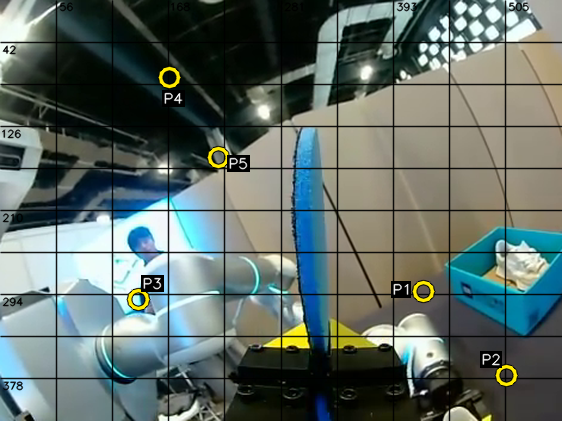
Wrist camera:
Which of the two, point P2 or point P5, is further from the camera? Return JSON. {"estimate": "point P5"}
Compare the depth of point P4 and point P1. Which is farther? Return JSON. {"estimate": "point P4"}
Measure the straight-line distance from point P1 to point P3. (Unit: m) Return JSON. {"estimate_m": 1.94}
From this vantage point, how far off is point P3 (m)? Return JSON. {"estimate_m": 1.67}
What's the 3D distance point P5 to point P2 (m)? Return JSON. {"estimate_m": 6.28}
